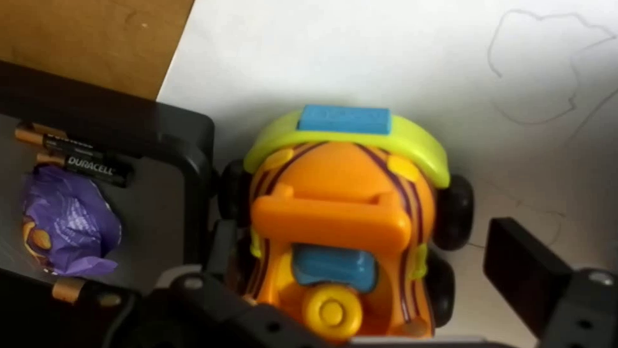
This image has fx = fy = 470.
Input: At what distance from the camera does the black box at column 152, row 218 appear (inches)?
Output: Around 9.1 in.
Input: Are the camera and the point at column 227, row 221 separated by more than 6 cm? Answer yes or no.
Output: Yes.
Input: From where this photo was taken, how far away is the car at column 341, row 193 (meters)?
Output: Around 0.146 m.
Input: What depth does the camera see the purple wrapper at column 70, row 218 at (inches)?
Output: Around 8.4 in.
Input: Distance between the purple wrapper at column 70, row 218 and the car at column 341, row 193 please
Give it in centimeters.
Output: Around 14.0 cm.
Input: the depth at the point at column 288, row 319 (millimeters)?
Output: Around 94 mm.
